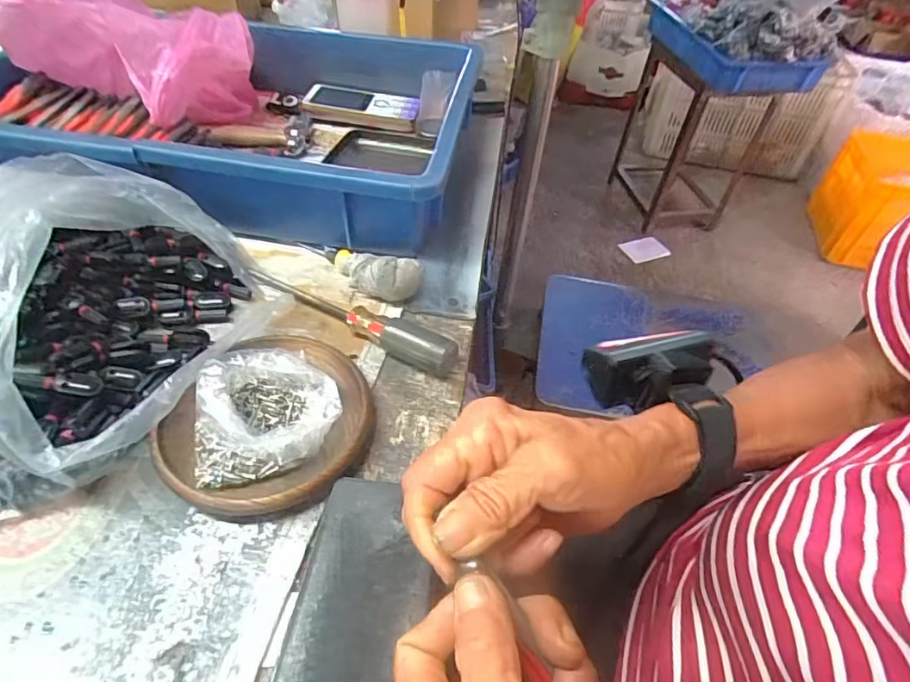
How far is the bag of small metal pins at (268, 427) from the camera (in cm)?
29.0
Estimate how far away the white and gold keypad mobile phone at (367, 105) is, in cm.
55.6
